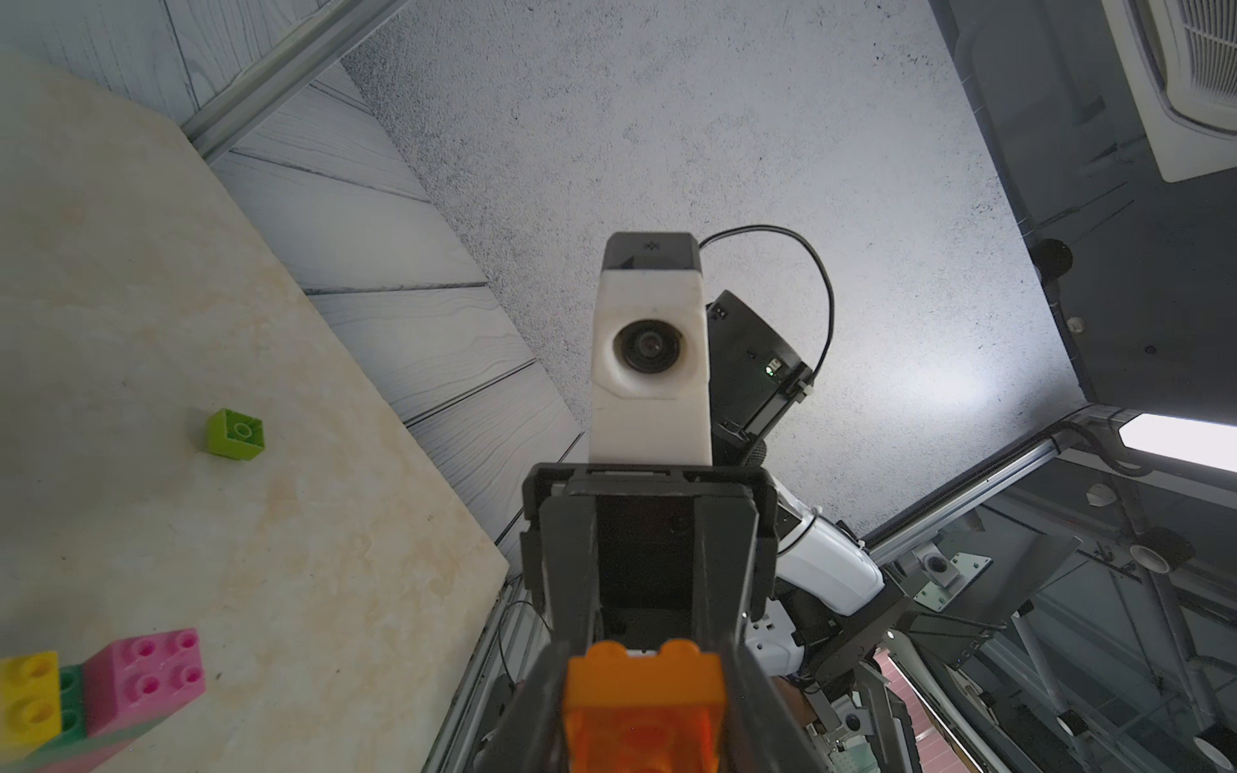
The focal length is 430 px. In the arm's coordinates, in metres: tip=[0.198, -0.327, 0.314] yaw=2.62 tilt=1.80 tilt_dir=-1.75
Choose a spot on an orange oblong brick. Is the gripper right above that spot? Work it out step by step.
Orange oblong brick: at (642, 706)
Where the gripper would land: below the image
Error right in the image ≈ -0.002 m
Error up in the image ≈ -0.019 m, ignoring height (the point only appears above the landing spot because of the viewpoint)
Image right, in the arm's axes = (cos(yaw), sin(yaw)) = (cos(2.62), sin(2.62)) = (-0.867, 0.498)
Image up, in the arm's axes = (-sin(yaw), cos(yaw)) = (-0.498, -0.867)
Move = error right × image right + error up × image up = -0.002 × (-0.867, 0.498) + (-0.019) × (-0.498, -0.867) = (0.011, 0.015) m
Target = tip + move = (0.198, -0.327) + (0.011, 0.015) = (0.209, -0.312) m
Distance to move = √(0.011² + 0.015²) = 0.019 m
Lined up (within 0.02 m)? 0.019 < 0.02, so yes
